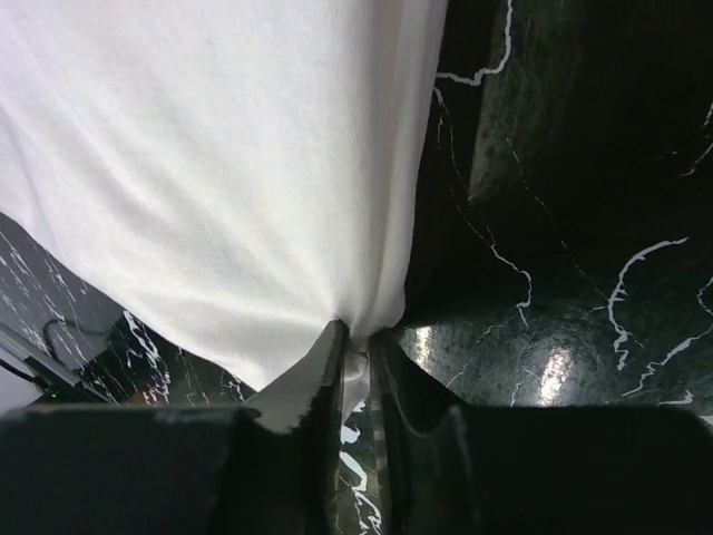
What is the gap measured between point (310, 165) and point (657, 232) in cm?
7.8

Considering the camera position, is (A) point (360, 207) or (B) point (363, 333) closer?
(A) point (360, 207)

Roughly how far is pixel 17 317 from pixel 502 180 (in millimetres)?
608

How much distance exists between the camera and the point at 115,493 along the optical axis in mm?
31

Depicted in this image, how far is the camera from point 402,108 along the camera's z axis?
0.313 ft

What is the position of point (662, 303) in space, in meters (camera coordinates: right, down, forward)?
(0.068, 0.007, 0.097)

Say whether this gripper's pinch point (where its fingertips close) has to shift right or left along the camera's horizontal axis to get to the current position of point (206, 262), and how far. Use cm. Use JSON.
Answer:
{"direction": "left", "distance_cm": 5.1}

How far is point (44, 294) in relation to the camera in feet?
1.273

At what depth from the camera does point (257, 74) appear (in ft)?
0.332

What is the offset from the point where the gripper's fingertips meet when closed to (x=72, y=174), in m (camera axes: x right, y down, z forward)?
(-0.106, -0.056, 0.012)

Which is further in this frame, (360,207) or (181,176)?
(181,176)

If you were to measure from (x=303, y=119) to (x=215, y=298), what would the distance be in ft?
0.268

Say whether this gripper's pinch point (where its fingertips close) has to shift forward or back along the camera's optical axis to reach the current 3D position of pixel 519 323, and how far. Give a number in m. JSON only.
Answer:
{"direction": "back", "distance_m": 0.028}

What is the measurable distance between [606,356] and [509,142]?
61 millimetres

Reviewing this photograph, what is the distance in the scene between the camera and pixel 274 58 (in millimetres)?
96

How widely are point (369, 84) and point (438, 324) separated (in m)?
0.078

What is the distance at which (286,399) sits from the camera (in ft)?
0.265

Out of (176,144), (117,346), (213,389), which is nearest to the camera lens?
(176,144)

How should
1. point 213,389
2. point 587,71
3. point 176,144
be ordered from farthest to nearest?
point 213,389
point 176,144
point 587,71

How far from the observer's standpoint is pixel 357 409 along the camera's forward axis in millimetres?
195

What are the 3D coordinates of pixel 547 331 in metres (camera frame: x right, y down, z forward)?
(0.050, 0.016, 0.118)

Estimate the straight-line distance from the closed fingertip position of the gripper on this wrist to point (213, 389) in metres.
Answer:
0.173

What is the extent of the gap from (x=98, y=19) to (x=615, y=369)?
166 mm

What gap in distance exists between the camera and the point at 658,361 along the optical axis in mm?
105

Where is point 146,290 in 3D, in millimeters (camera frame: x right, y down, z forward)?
(-83, 7, 168)

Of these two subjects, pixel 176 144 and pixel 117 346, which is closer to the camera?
pixel 176 144

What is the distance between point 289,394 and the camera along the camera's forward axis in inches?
3.31
